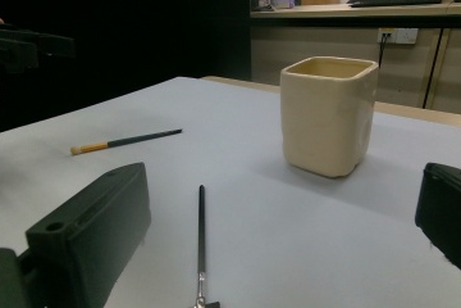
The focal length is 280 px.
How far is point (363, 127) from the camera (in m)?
0.281
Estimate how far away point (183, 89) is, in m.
0.630
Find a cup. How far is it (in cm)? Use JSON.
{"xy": [328, 84], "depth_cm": 24.5}
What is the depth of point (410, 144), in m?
0.349
